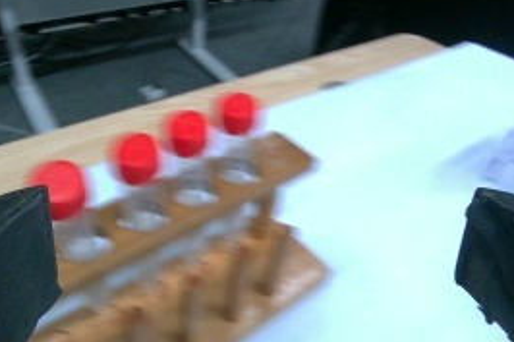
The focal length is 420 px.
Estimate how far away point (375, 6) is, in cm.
144.4
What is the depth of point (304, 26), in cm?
222.1
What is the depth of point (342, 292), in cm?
27.8
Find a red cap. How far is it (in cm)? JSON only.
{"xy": [58, 174], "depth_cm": 16.3}
